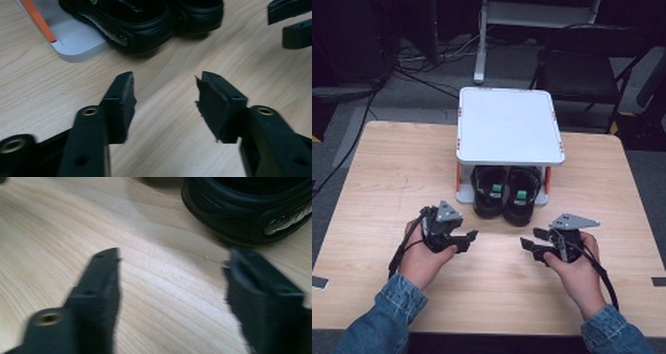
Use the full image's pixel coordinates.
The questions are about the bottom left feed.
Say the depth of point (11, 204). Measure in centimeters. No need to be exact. Approximately 22 cm.
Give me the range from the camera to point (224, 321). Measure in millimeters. I'd say 149 mm.
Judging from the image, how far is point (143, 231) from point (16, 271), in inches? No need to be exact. Estimated: 4 in.
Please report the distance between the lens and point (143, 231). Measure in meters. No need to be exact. That's 0.19 m.
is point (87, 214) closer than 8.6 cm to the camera No.
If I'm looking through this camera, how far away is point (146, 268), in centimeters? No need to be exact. Roughly 17 cm from the viewpoint.
